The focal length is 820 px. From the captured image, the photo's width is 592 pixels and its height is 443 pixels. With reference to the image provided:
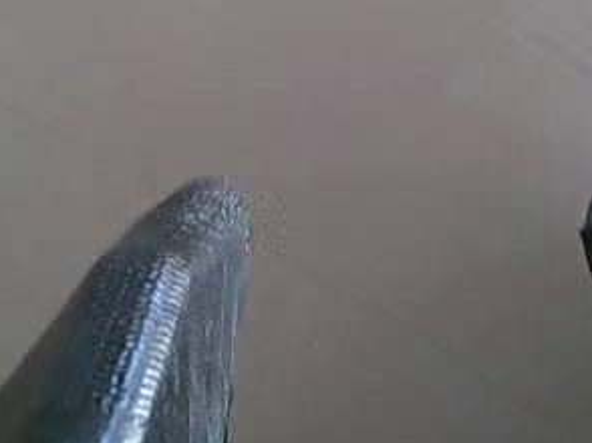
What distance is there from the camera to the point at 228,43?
497 millimetres

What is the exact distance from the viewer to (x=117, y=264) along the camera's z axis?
0.07 meters

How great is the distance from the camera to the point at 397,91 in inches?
19.38

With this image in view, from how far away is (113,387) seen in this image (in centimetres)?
6.3

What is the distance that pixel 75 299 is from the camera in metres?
0.07

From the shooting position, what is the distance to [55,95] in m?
0.55

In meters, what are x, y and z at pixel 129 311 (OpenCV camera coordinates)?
(-0.014, 0.007, 0.070)

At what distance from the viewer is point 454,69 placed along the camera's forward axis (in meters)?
0.47

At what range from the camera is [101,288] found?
7.2cm

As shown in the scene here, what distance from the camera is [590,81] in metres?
0.46
